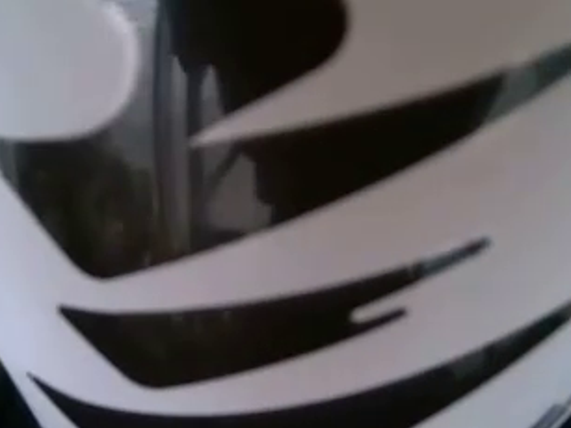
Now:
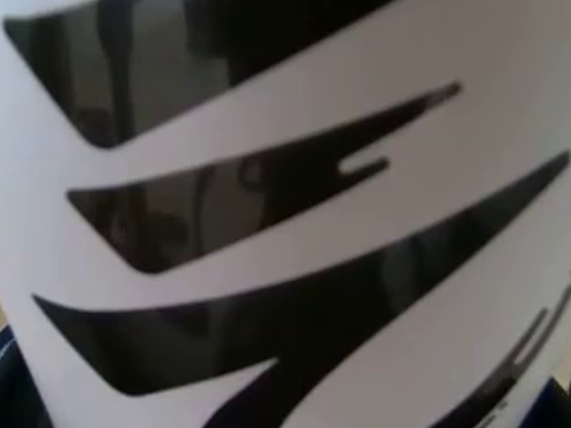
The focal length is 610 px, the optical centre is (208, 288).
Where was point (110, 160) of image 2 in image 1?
moved
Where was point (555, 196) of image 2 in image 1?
moved
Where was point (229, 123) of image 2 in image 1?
moved
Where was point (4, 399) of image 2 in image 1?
on the gripper
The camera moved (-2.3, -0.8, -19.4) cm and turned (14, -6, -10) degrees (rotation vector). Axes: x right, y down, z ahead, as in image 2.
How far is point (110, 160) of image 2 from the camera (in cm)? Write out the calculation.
Same point in image 1: it moved, so can't triangulate
Depth ≈ 4.8 cm
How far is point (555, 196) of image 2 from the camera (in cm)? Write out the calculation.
Same point in image 1: it moved, so can't triangulate
Depth ≈ 5.0 cm
